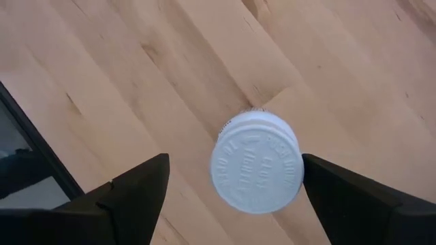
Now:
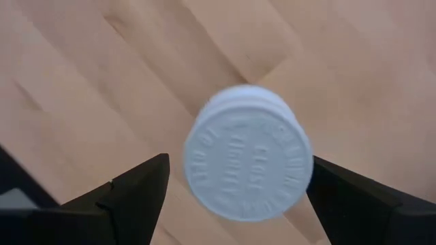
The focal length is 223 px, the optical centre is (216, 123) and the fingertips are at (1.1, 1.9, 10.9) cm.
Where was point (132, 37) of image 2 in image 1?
[162, 64]
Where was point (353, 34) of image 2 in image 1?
[345, 71]
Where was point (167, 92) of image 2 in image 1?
[187, 110]
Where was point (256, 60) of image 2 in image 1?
[262, 88]
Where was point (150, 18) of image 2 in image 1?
[179, 50]
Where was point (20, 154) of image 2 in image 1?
[58, 150]
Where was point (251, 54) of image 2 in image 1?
[257, 83]
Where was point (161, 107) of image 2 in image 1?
[181, 122]
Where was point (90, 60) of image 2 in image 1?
[126, 79]
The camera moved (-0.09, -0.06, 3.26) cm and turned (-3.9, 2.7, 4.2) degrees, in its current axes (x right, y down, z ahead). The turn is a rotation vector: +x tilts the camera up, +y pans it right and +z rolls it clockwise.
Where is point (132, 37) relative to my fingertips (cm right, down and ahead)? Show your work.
In image 1: (162, 64)
Lens distortion: small
With the camera's turn undone = (162, 64) rotated by (3.9, -2.7, -4.2) degrees = (145, 51)
Parallax in y = 51 − 37 = 14 px
Pixels from centre = 51 − 123 = -72 px
Depth = (focal length × move down − pixels from centre × move ahead) ÷ parallax = (223 × (-0.06) − (-72) × 3.26) ÷ 14 = (-13.38 − (-234.72)) ÷ 14 = 221.34 ÷ 14 = 15.8 cm
Right of the camera = (x − centre x) × depth ÷ focal length = (132 − 216) × 15.8 ÷ 223 = -6.0 cm
Down from the camera = (y − centre y) × depth ÷ focal length = (37 − 123) × 15.8 ÷ 223 = -6.1 cm
From the fingertips = (right, down, depth) − fingertips = (-6.0, -6.1, 15.8) − (1.1, 1.9, 10.9) = (-7.1, -8.0, 4.9) cm
Would closing now pinch that exact spot? no
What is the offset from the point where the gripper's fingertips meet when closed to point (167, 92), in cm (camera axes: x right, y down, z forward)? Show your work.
In image 1: (187, 110)
Lens distortion: small
With the camera's turn undone = (187, 110) rotated by (3.9, -2.7, -4.2) degrees = (175, 97)
Parallax in x = 175 − 167 = 8 px, too small to triangulate
Estimated depth ≈ 16.8 cm
Right of the camera = (x − centre x) × depth ÷ focal length = (167 − 216) × 16.8 ÷ 223 = -3.7 cm
Down from the camera = (y − centre y) × depth ÷ focal length = (92 − 123) × 16.8 ÷ 223 = -2.3 cm
From the fingertips = (right, down, depth) − fingertips = (-3.7, -2.3, 16.8) − (1.1, 1.9, 10.9) = (-4.8, -4.2, 5.9) cm
Would closing now pinch that exact spot? no
